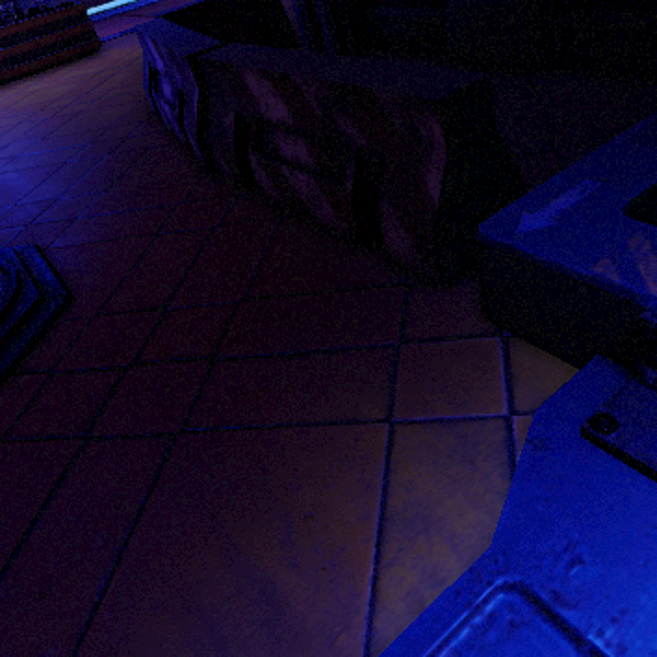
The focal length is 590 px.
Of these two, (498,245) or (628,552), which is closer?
(628,552)

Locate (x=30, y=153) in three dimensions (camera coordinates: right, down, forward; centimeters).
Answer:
(-316, -191, 649)

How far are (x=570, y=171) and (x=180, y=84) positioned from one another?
3.57 metres

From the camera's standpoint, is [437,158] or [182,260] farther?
[182,260]

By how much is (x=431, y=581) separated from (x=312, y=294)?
1638 mm

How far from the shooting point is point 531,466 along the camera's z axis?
1.84m

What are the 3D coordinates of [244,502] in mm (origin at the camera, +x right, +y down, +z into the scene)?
(-287, 601, 2165)

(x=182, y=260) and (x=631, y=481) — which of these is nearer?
(x=631, y=481)

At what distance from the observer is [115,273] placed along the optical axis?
3.78 m

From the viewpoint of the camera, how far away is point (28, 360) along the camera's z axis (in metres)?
3.24

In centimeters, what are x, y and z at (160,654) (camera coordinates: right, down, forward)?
(-48, 93, 183)

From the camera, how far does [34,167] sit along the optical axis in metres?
6.01

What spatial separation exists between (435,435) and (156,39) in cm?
461

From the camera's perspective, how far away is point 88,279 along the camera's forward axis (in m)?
3.82

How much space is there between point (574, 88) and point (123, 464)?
13.4 feet

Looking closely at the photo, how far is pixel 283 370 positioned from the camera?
105 inches

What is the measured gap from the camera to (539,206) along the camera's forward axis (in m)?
2.35

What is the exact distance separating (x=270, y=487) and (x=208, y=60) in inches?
122

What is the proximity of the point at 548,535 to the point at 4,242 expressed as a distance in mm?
4435

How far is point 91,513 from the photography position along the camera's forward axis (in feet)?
7.59

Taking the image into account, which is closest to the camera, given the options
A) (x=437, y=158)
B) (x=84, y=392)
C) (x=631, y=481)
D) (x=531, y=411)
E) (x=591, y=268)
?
(x=631, y=481)

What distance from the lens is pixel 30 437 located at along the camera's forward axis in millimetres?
2751

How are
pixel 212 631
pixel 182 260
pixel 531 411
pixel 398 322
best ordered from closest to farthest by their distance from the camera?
pixel 212 631 < pixel 531 411 < pixel 398 322 < pixel 182 260
